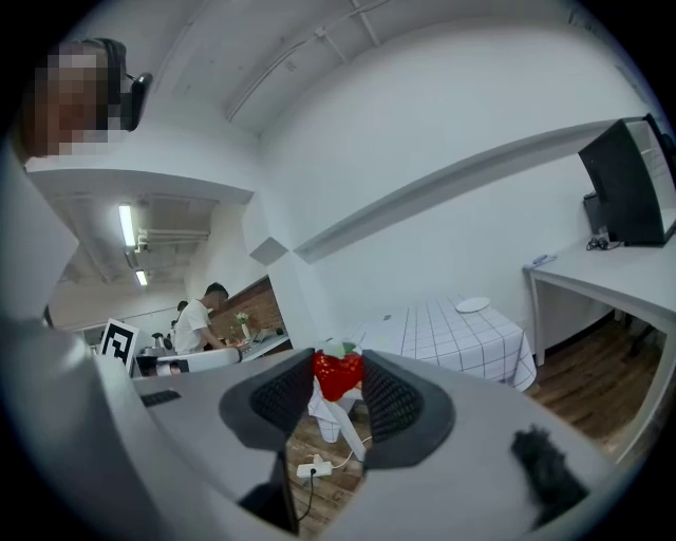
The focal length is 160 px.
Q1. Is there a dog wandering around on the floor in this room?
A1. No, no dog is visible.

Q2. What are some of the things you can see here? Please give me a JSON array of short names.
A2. ["gripper", "strawberry", "checkered tablecloth", "white plate", "power strip", "black monitor", "printed square marker", "person in a white shirt", "ceiling lights"]

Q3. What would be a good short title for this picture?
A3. Gripper Holding a Strawberry

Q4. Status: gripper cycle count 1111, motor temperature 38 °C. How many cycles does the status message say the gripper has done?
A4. The status message gives a gripper cycle count of 1111 cycles.

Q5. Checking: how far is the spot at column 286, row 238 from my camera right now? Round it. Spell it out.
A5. one hundred thirty-three centimetres

